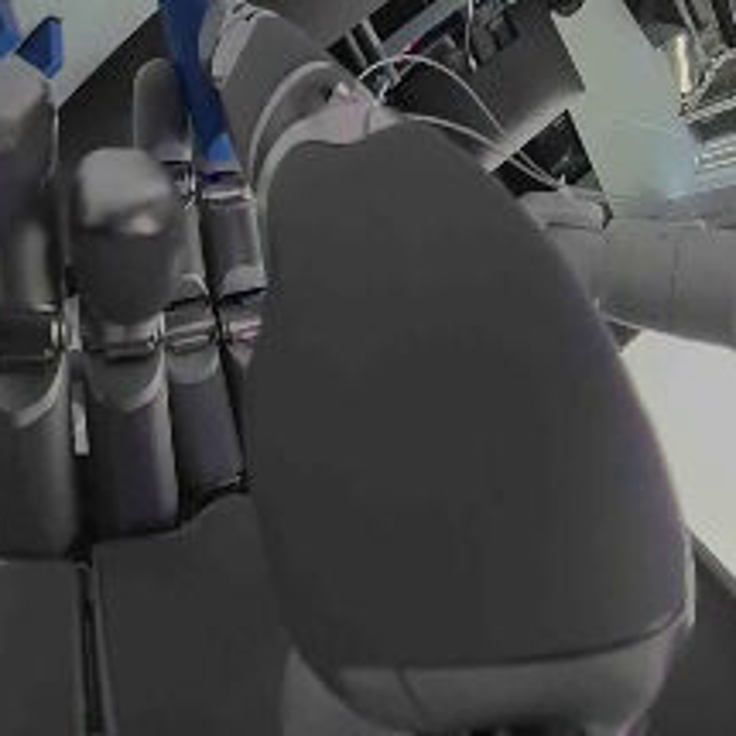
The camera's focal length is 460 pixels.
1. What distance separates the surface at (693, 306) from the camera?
Approximately 0.38 m
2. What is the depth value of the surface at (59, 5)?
Approximately 0.15 m
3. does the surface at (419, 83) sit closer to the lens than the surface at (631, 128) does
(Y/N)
Y
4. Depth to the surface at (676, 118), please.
Approximately 2.92 m
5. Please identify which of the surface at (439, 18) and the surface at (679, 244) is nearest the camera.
The surface at (679, 244)
